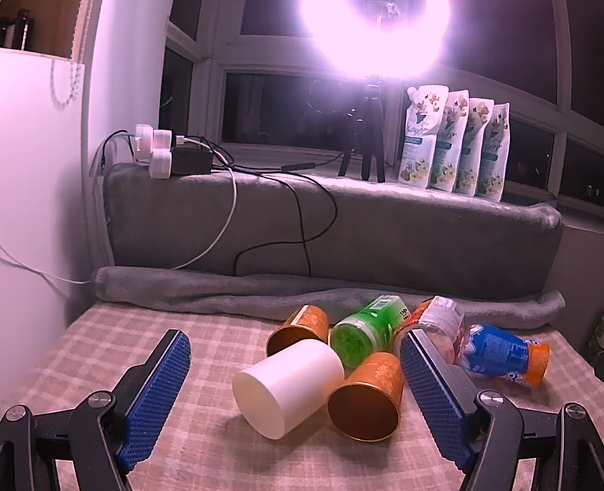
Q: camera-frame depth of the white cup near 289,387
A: 10.4 inches
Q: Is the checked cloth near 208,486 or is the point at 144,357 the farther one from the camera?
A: The point at 144,357
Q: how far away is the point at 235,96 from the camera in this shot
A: 45.8 inches
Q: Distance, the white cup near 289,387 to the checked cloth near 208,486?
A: 4.6 inches
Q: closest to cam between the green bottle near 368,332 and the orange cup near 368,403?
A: The orange cup
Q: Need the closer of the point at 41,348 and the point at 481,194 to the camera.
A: The point at 41,348
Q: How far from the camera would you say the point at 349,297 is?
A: 18.7 inches
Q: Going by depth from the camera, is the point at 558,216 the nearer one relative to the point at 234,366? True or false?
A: False
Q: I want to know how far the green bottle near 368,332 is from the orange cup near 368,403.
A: 3.4 inches
